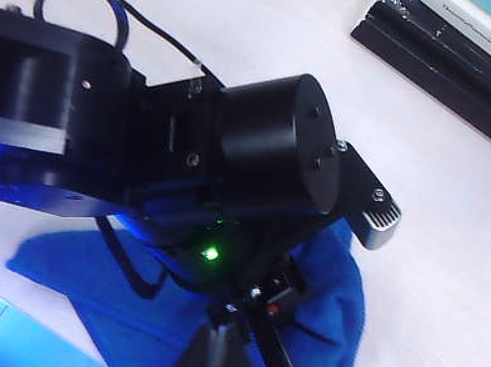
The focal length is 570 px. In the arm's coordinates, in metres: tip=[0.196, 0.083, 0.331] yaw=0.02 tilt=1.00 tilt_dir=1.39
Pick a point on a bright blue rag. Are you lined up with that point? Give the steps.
Bright blue rag: at (141, 336)
Where the gripper would land if lowered vertically: (112, 353)
Offset right in the image: about 0.017 m
Offset up in the image: about 0.010 m
Image right, in the arm's axes = (cos(yaw), sin(yaw)) = (cos(0.02), sin(0.02)) = (1.000, 0.020)
Image up, in the arm's axes = (-sin(yaw), cos(yaw)) = (-0.020, 1.000)
Move = offset right * image right + offset up * image up = 0.017 * (1.000, 0.020) + 0.010 * (-0.020, 1.000) = (0.017, 0.010) m
Goal = tip + move = (0.196, 0.083) + (0.017, 0.010) = (0.213, 0.093) m
Length of the move = sqrt(0.017^2 + 0.010^2) = 0.01972 m
Lined up (within 0.02 m)? 0.01972 < 0.02, so yes
